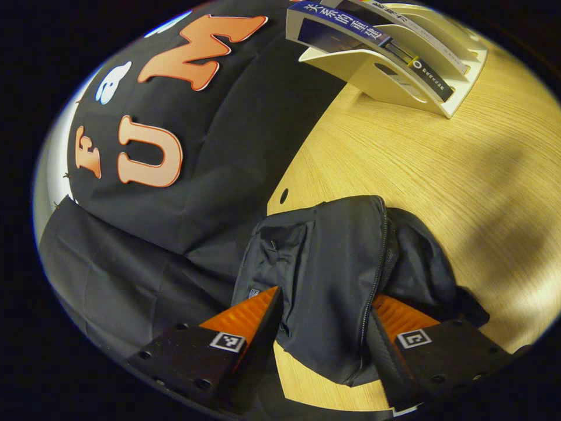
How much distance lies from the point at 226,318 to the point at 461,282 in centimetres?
18.5

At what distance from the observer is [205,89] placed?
42.3cm

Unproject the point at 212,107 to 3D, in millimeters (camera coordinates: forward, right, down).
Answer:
(473, -227, -360)

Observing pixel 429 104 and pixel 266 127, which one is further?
pixel 266 127

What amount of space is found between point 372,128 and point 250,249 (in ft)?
1.345

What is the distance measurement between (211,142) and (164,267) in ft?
2.291

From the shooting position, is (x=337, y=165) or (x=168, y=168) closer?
(x=337, y=165)

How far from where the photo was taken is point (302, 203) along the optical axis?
0.457 metres

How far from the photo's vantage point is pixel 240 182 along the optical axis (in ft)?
2.291

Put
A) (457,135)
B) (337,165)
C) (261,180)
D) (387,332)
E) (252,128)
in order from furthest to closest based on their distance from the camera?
1. (261,180)
2. (252,128)
3. (337,165)
4. (457,135)
5. (387,332)

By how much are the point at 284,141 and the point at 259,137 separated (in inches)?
3.64

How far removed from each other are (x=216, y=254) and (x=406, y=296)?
0.933 metres

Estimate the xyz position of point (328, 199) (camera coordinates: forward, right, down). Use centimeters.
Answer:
(34.9, 9.1, -2.5)

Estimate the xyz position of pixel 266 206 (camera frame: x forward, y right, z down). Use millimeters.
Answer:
(811, -63, -19)

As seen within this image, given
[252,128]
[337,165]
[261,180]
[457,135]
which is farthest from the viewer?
[261,180]

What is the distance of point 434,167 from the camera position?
15.2 cm

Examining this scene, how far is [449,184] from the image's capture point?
13.1cm

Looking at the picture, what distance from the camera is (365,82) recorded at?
0.214m

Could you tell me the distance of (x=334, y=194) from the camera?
33.4 cm

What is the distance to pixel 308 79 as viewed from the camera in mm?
451

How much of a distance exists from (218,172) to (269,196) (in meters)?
0.237

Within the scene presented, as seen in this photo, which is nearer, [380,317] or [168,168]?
[380,317]

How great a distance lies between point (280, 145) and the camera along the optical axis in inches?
24.51
